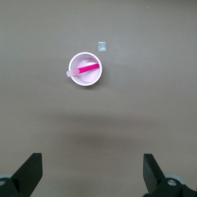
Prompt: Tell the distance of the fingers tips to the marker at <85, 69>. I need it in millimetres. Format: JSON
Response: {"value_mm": 360}

